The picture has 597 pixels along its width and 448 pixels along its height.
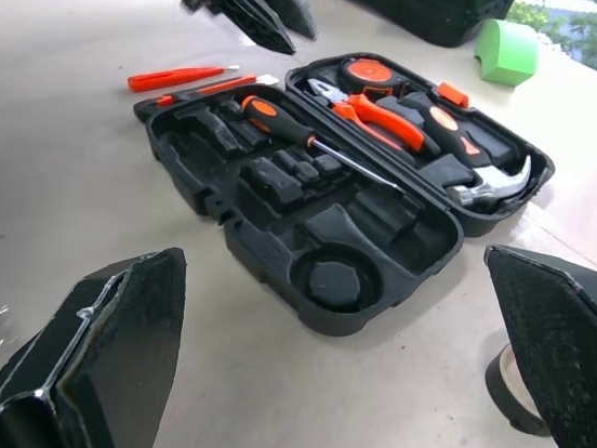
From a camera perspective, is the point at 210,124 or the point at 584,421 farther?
the point at 210,124

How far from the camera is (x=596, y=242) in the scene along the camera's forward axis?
34.4 cm

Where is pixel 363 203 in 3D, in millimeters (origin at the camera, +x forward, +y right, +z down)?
(318, 49, -15)

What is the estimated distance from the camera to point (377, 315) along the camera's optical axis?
0.899 ft

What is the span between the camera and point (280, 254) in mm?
276

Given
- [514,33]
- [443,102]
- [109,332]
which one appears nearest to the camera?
[109,332]

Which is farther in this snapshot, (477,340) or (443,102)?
(443,102)

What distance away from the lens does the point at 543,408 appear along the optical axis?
0.262 ft

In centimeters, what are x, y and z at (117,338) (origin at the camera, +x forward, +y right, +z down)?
(6.5, -2.8, 1.8)

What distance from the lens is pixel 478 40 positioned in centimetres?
55.8

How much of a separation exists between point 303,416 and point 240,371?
41mm

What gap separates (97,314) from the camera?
65 mm

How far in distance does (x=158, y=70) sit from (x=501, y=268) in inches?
17.13

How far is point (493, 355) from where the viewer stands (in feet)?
0.87

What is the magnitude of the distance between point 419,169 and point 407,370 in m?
0.17

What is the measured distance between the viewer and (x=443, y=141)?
37.3cm

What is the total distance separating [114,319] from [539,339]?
0.07 m

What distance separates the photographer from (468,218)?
1.031ft

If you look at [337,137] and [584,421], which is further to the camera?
[337,137]

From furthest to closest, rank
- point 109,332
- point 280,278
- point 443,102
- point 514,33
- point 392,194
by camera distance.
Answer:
point 514,33 → point 443,102 → point 392,194 → point 280,278 → point 109,332

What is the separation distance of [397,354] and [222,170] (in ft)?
0.61

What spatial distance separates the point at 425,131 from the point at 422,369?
22.0 centimetres

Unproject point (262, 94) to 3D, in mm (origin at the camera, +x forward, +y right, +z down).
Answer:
(395, -34, -121)
